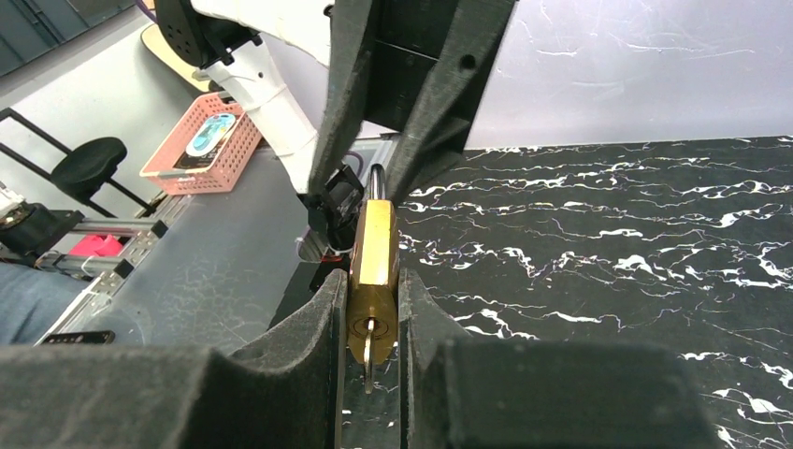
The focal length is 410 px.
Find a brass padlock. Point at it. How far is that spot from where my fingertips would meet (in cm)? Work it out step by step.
Where the fingertips would meet: pixel (375, 276), depth ≈ 14.9 cm
Brass padlock: pixel (372, 322), depth ≈ 12.3 cm
Ahead = object depth - fingertip depth = 12.3 - 14.9 = -2.6 cm
Right of the fingertips ≈ 0.0 cm
Down from the fingertips ≈ 1.1 cm
Straight-line distance = √(ahead² + right² + down²) = √((-2.6)² + 0.0² + 1.1²) = 2.8 cm
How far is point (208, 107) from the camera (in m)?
1.07
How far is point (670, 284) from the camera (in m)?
0.48
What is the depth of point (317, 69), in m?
0.81
